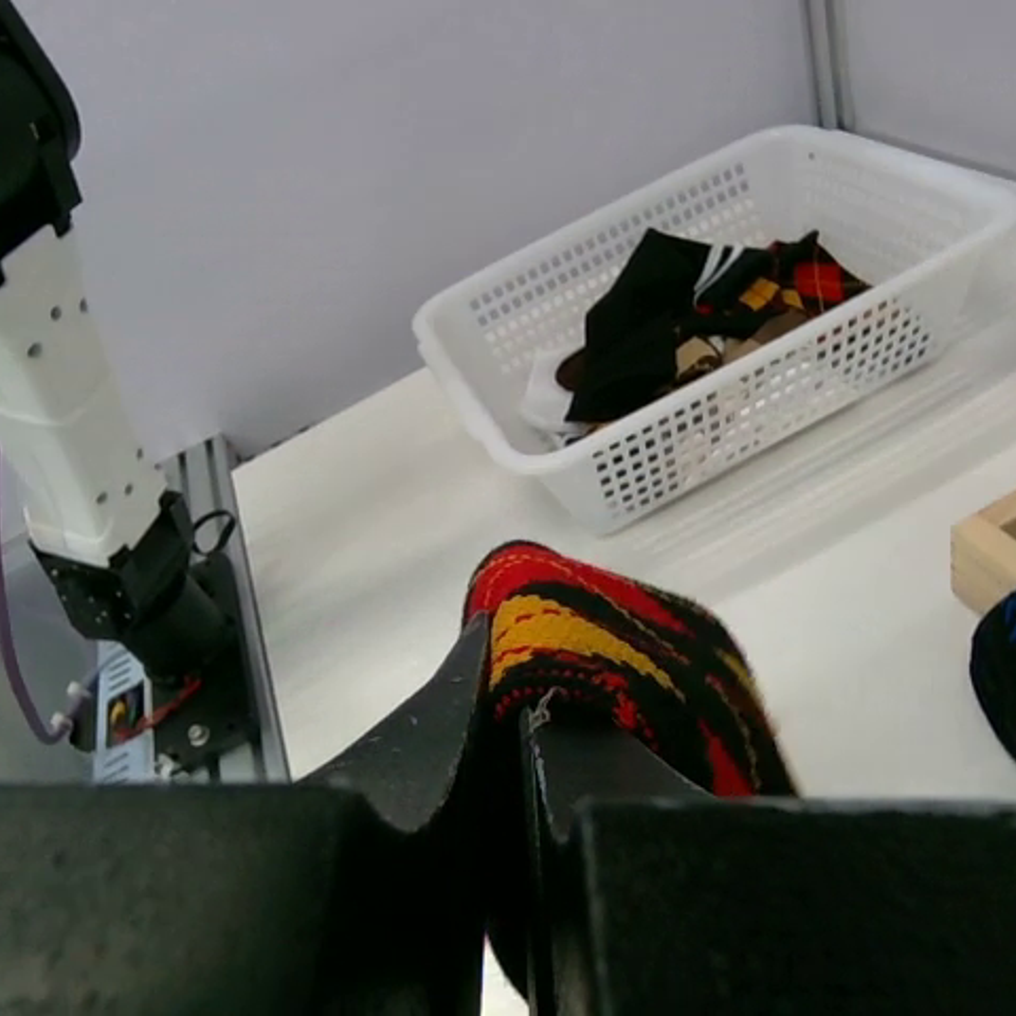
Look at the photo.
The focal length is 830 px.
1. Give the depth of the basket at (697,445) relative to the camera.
506 mm
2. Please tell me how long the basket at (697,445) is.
354 mm
